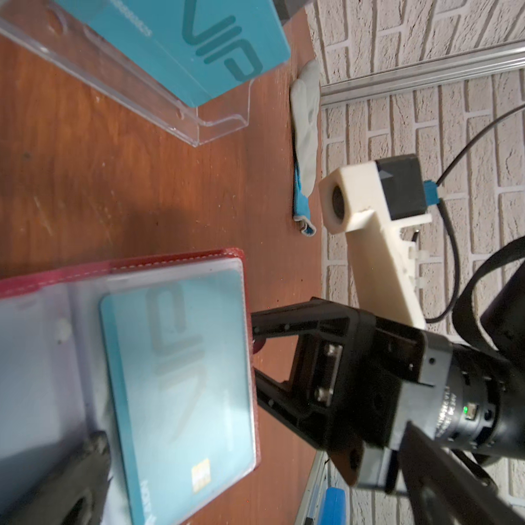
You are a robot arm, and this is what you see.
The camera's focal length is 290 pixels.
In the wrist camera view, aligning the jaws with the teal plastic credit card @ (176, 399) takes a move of 2.6 cm to the left and 0.8 cm up.
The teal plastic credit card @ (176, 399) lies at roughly 9.9 cm from the camera.
